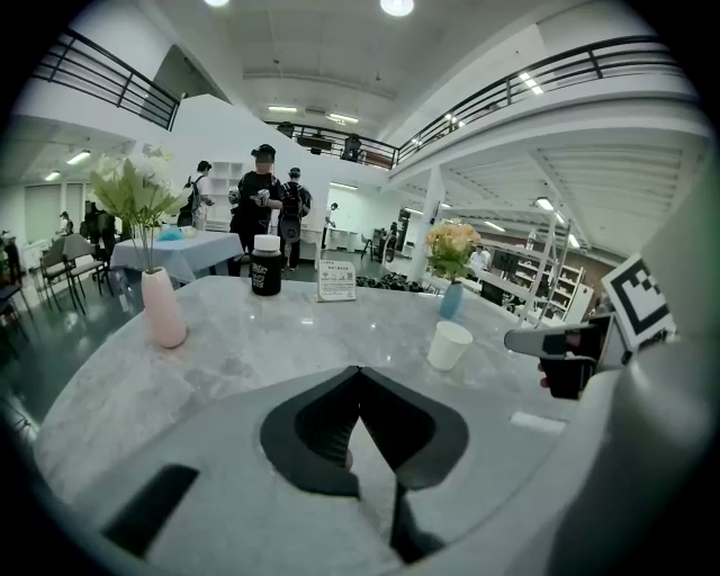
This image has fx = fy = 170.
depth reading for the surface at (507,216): 1.9 meters
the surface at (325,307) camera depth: 0.4 meters
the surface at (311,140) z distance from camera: 3.8 meters
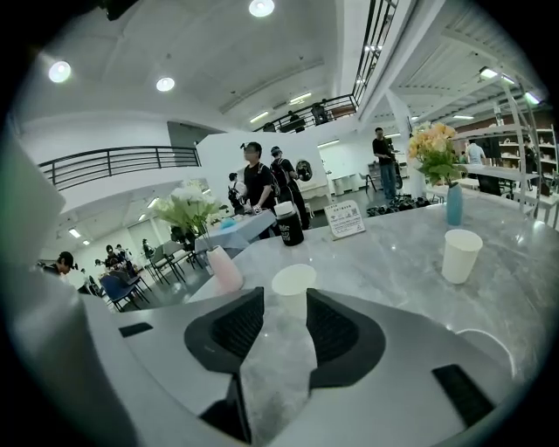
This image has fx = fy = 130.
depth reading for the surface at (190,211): 0.3 meters
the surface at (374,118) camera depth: 2.9 meters
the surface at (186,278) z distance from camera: 2.2 meters
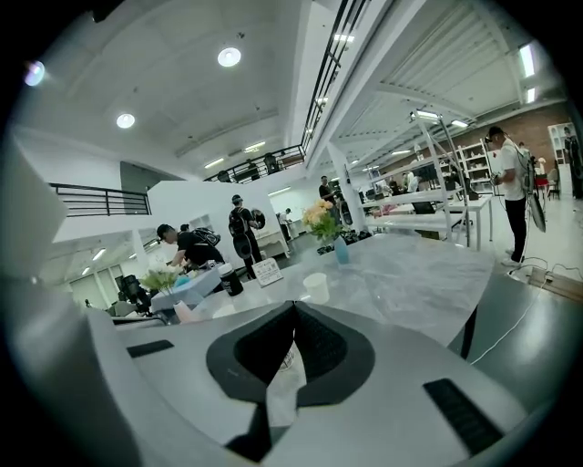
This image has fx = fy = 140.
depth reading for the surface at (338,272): 0.5 meters
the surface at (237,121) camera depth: 4.5 meters
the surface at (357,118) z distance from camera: 2.3 meters
